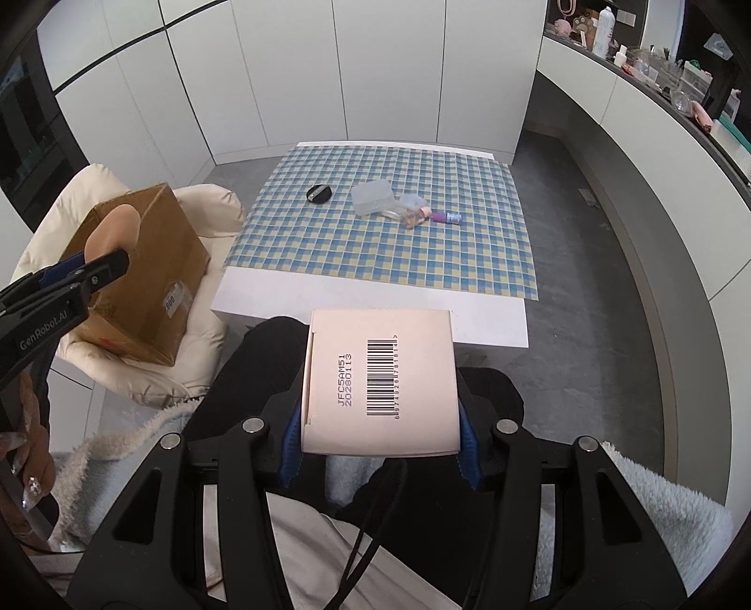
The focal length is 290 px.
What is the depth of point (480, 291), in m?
0.45
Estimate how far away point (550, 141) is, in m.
1.54
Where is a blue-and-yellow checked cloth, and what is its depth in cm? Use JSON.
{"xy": [287, 233], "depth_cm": 53.4}
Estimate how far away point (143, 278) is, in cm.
35.9
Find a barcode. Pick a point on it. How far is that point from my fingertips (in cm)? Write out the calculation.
Where the fingertips would meet: at (378, 376), depth ≈ 12.9 cm
Barcode: at (381, 350), depth ≈ 9.1 cm
Ahead = object depth − fingertip depth = 9.1 − 12.9 = -3.8 cm
Right of the fingertips ≈ 0.1 cm
Down from the fingertips ≈ -1.9 cm
Total distance = √(ahead² + right² + down²) = √((-3.8)² + 0.1² + (-1.9)²) = 4.2 cm
